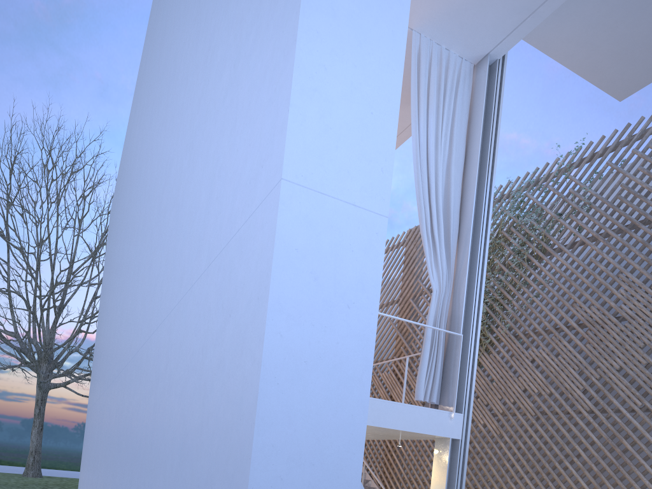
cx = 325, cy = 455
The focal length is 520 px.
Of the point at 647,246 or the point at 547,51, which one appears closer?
the point at 547,51

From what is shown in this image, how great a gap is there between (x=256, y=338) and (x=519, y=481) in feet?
15.1

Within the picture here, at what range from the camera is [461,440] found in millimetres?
3380

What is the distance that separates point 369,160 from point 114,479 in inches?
88.7

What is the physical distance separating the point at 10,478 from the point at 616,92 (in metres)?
12.3

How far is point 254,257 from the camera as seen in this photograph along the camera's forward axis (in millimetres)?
870

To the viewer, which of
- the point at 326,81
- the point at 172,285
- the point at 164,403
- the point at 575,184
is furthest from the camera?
the point at 575,184

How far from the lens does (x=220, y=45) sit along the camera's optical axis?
1334 millimetres

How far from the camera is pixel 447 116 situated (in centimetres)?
342

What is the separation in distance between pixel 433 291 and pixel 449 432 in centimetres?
91

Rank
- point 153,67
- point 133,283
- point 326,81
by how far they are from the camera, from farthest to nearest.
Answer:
1. point 153,67
2. point 133,283
3. point 326,81

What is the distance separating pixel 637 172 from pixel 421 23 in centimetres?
234

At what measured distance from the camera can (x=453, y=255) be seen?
3445 mm

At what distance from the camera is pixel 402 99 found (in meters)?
3.89

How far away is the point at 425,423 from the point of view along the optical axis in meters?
3.24

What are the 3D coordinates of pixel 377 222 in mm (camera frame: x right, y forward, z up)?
(84, 861, 382)

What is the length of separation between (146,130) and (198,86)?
1.97 metres

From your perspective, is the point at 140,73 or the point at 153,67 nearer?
the point at 153,67

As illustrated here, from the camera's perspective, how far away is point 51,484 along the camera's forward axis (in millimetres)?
11013

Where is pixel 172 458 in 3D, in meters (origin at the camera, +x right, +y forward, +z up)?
(-0.39, 1.33, -0.01)

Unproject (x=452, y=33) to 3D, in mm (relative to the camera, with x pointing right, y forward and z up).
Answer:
(788, 3266, 2629)

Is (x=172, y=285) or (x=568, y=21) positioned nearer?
(x=172, y=285)

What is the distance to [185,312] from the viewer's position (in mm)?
1379
